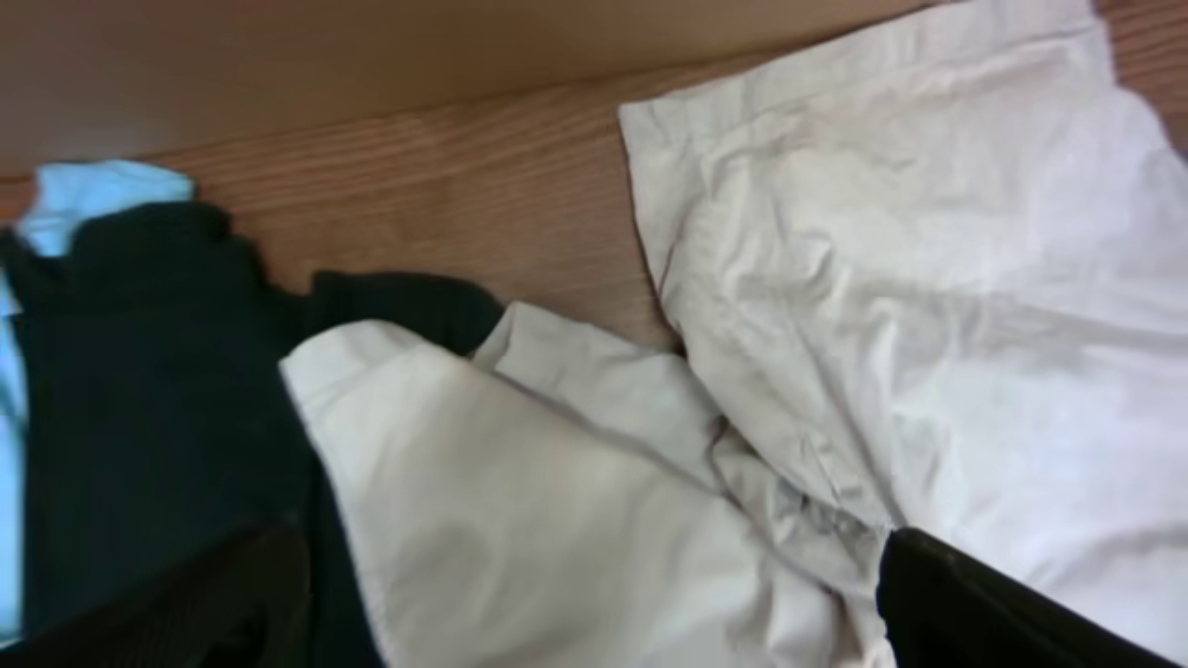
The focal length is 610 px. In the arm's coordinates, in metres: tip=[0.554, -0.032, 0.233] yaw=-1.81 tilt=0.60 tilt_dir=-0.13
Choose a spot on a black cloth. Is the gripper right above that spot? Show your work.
Black cloth: at (171, 455)
Where the gripper would land: (624, 460)
Error right in the image ≈ -0.238 m
Error up in the image ≈ 0.000 m
Image right, in the arm's axes = (cos(yaw), sin(yaw)) = (cos(-1.81), sin(-1.81)) = (-0.237, -0.972)
Image up, in the arm's axes = (-sin(yaw), cos(yaw)) = (0.972, -0.237)
Move = error right × image right + error up × image up = -0.238 × (-0.237, -0.972) + 0.000 × (0.972, -0.237) = (0.056, 0.231) m
New position = tip + move = (0.554, -0.032) + (0.056, 0.231) = (0.610, 0.199) m
Distance to move = √(0.056² + 0.231²) = 0.238 m
Lined up (within 0.02 m)? 0.238 ≥ 0.02, so no
